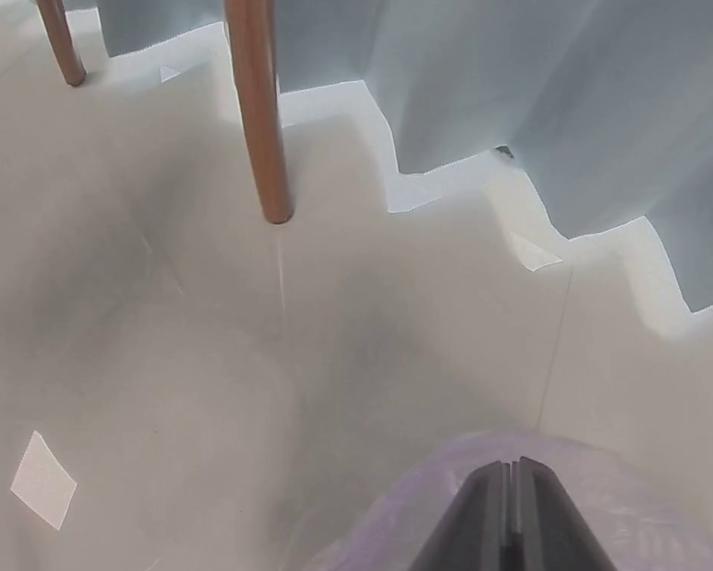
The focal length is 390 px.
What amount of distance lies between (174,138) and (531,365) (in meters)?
0.461

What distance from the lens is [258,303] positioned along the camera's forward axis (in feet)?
1.187

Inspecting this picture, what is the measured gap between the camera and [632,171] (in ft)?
1.023

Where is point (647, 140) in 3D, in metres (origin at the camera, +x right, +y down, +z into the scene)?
(0.262, -0.140, 0.281)

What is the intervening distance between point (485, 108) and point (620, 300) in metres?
0.295

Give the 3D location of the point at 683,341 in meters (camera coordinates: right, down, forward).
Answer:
(0.422, 0.083, 0.393)

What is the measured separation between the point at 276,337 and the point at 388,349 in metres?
0.098

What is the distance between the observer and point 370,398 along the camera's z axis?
33.5 centimetres

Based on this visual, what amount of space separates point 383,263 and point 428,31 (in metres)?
0.224

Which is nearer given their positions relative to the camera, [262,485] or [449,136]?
[262,485]

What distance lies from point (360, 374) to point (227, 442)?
0.402ft

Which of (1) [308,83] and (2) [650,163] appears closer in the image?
(2) [650,163]

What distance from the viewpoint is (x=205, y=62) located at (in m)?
0.491

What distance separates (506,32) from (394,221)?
0.214m

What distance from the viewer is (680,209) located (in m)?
0.368

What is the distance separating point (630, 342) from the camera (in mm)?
391

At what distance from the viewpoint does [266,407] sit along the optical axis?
32.6 centimetres

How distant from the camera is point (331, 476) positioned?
0.307 metres

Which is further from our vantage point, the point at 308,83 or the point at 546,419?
the point at 308,83

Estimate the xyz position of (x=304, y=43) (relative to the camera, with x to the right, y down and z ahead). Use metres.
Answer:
(-0.069, -0.251, 0.387)

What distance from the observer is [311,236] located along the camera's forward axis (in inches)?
15.48
